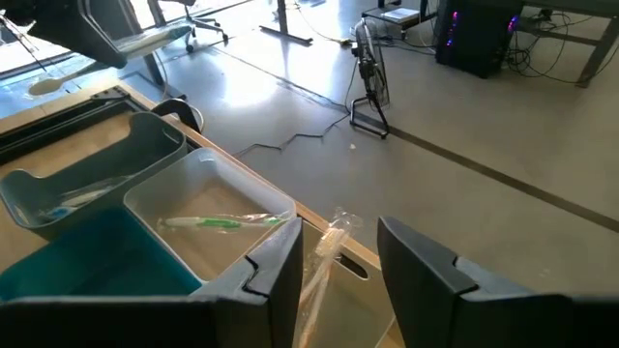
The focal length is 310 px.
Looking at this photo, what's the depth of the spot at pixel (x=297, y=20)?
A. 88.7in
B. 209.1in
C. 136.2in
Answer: C
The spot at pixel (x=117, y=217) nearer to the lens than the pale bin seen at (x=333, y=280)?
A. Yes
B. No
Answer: B
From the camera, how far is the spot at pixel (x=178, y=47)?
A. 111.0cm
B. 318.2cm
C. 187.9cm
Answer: B
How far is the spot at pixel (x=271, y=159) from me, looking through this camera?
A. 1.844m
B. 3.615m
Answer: A
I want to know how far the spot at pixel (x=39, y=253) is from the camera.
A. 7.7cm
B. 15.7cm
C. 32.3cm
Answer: C
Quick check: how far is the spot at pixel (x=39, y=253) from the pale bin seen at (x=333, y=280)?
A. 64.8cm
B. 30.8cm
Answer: B
